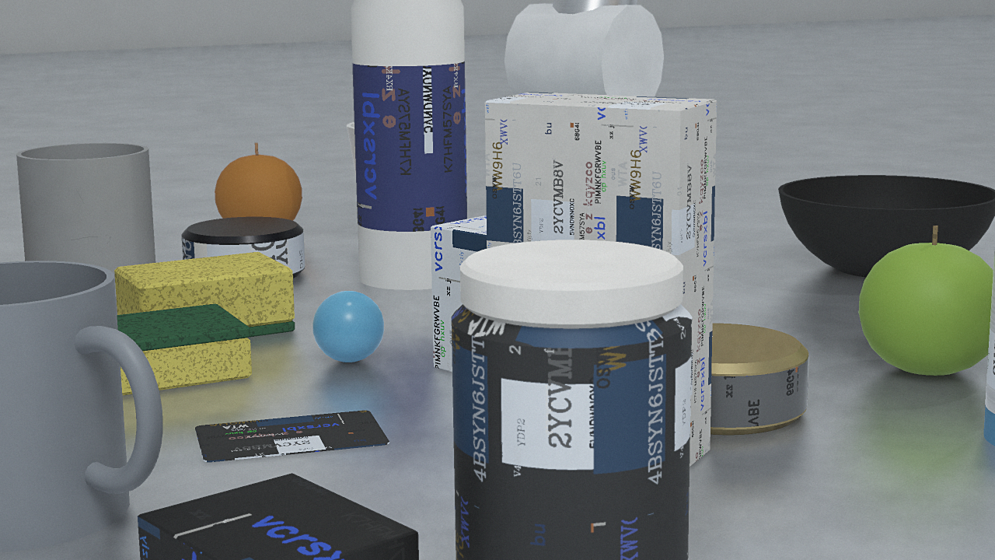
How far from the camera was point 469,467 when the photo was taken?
0.513 meters

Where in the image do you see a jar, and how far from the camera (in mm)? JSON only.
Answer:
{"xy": [571, 403], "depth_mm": 487}

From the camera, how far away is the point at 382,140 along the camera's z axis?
1.006m

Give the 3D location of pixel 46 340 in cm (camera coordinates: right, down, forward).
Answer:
(-17.2, 2.3, 57.8)

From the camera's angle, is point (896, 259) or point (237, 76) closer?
point (896, 259)

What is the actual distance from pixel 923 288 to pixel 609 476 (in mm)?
342

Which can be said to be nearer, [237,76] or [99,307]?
[99,307]

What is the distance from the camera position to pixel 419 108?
0.999m

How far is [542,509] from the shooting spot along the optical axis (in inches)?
19.56

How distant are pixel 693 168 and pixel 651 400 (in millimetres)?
173

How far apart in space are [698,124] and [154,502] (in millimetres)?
279

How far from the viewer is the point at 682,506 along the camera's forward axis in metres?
0.519

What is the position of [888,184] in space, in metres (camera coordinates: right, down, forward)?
(0.290, -0.071, 1.128)

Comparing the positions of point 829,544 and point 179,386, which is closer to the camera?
point 829,544

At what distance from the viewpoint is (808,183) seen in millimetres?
1116

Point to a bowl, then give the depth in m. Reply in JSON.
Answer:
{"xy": [882, 229], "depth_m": 0.995}

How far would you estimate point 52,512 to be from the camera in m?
0.592

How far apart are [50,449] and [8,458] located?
0.63 inches

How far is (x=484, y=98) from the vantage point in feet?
7.470
